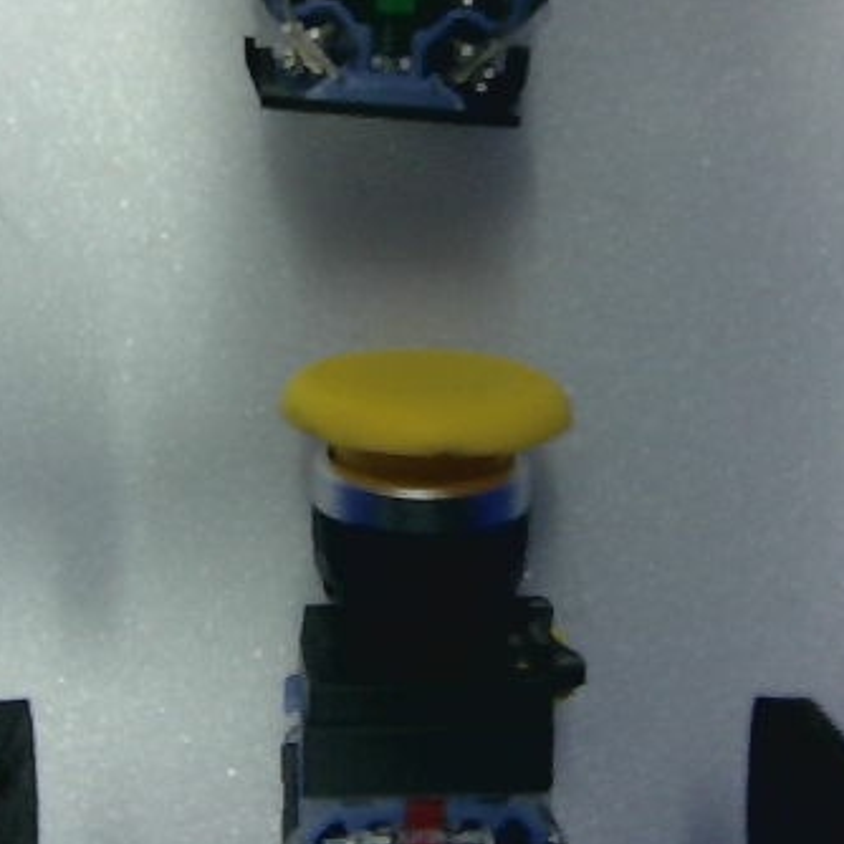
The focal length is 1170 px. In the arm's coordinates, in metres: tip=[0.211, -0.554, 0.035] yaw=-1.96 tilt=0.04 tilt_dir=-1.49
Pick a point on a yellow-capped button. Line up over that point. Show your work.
Yellow-capped button: at (420, 577)
Going straight down, the gripper lands at: (403, 723)
Offset right in the picture ≈ 0.002 m
Offset up in the picture ≈ 0.022 m
Picture right, in the arm's axes = (cos(yaw), sin(yaw)) = (cos(-1.96), sin(-1.96)) = (-0.379, -0.925)
Picture up, in the arm's axes = (-sin(yaw), cos(yaw)) = (0.925, -0.379)
Move = offset right × picture right + offset up × picture up = 0.002 × (-0.379, -0.925) + 0.022 × (0.925, -0.379) = (0.020, -0.010) m
Target = tip + move = (0.211, -0.554) + (0.020, -0.010) = (0.231, -0.564) m
Length of the move = √(0.020² + (-0.010)²) = 0.022 m
Lined up already (within 0.02 m)? 0.022 ≥ 0.02, so no
